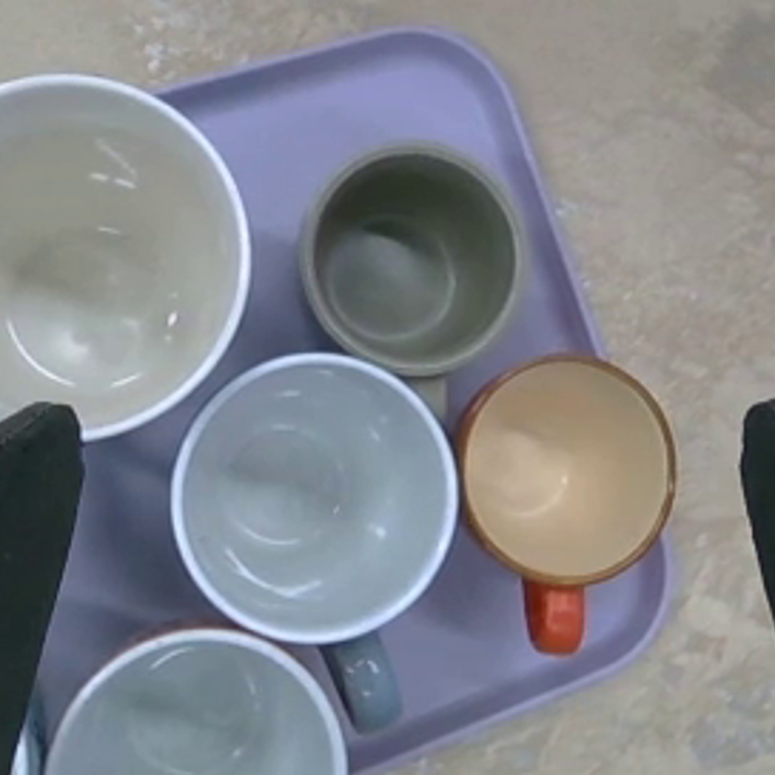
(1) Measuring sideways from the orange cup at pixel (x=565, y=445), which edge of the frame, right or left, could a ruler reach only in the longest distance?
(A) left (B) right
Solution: A
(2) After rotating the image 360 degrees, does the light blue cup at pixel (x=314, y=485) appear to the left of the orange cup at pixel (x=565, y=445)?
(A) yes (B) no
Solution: A
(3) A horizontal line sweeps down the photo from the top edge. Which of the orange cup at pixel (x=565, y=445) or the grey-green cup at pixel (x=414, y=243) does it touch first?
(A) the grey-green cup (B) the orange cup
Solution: A
